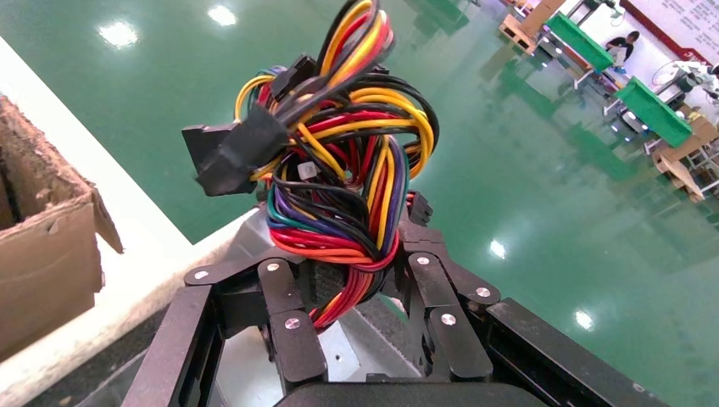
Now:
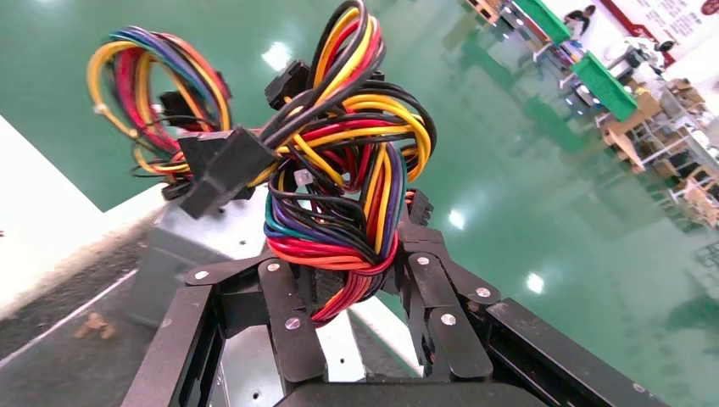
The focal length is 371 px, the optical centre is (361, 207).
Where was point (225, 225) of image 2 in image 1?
hidden
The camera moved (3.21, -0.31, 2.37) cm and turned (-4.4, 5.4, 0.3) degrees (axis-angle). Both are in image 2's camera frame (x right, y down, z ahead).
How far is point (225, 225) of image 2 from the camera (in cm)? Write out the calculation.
Same point in image 1: hidden, so can't triangulate
Depth ≈ 24.5 cm
